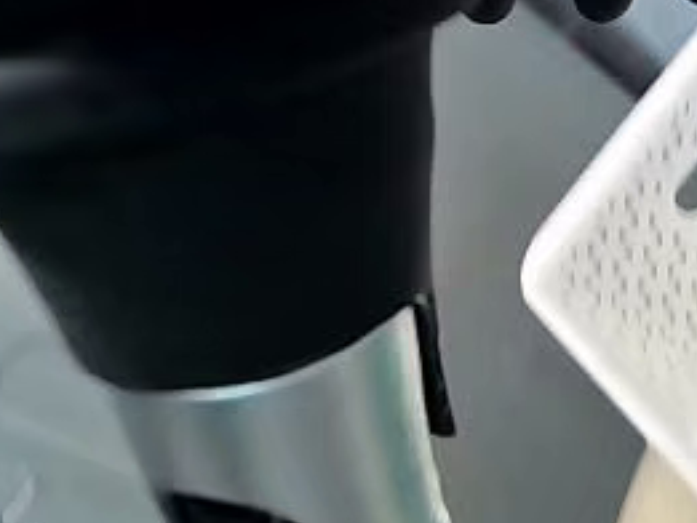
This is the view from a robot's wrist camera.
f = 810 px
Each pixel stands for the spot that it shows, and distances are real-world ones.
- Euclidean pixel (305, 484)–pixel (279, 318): 15 millimetres
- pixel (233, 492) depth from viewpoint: 73 millimetres
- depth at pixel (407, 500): 77 millimetres
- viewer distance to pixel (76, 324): 70 millimetres
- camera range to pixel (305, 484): 71 millimetres
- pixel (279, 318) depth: 65 millimetres
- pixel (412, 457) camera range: 78 millimetres
